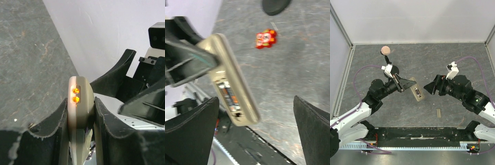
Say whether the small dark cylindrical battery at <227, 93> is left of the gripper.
Yes.

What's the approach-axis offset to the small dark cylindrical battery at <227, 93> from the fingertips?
35 millimetres.

